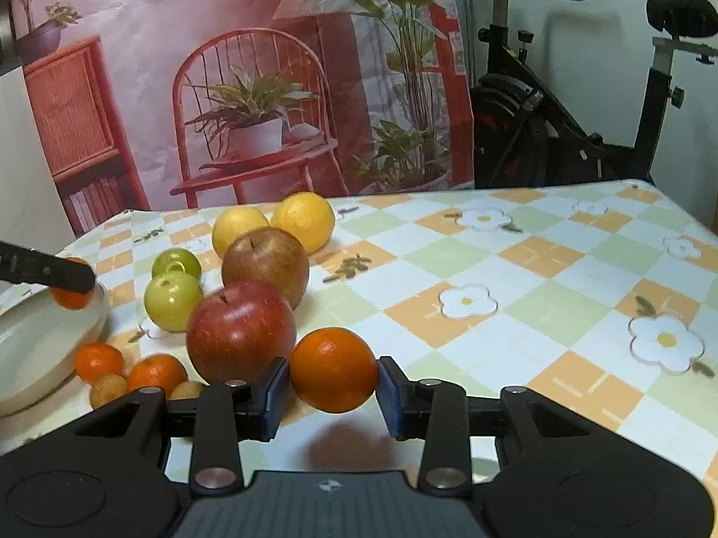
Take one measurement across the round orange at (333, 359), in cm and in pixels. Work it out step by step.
Actual size ≈ 3.1 cm
Opposite edges: (333, 327), (333, 412)
Size in pixels = 412 - 327 = 85 px
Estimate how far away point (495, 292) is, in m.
0.259
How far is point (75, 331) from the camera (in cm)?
30.4
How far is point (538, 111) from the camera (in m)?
1.051
